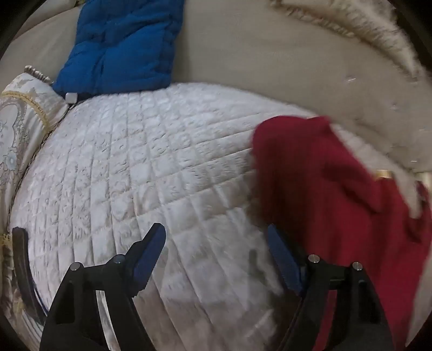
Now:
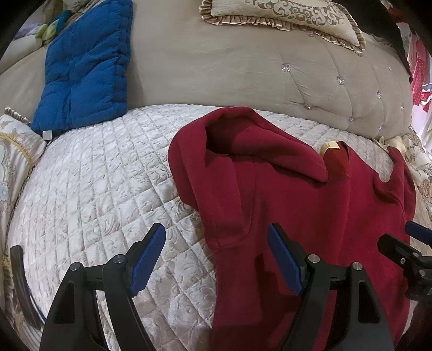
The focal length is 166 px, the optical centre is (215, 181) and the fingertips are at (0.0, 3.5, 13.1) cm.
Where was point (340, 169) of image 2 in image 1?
[390, 202]
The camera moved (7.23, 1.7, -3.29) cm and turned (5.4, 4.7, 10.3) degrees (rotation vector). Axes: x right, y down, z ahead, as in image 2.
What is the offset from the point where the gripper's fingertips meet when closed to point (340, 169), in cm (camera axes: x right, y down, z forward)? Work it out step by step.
In image 1: (390, 202)
Lens distortion: too large to triangulate
Depth by eye: about 19.7 cm
Right of the camera: about 18.7 cm
Down from the camera: about -1.7 cm
Offset = (right, down, depth) - fingertips = (18.7, -1.7, 19.7) - (0.0, 3.5, 13.1) = (18.7, -5.2, 6.6) cm
Would closing now pinch that exact spot? no
